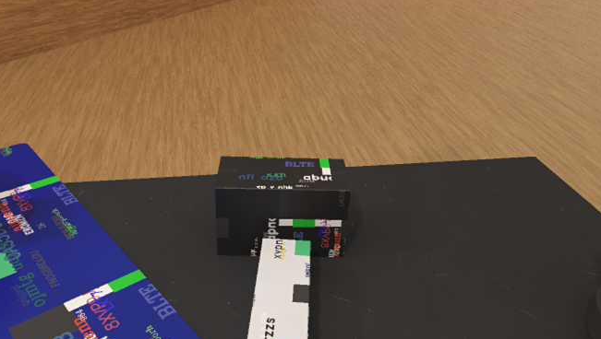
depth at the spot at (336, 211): 503 mm.
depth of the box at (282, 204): 496 mm.
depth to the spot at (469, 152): 2161 mm.
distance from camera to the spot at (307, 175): 511 mm.
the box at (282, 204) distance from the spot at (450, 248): 194 mm.
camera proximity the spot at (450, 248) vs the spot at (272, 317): The spot at (272, 317).
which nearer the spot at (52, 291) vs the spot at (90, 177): The spot at (52, 291).
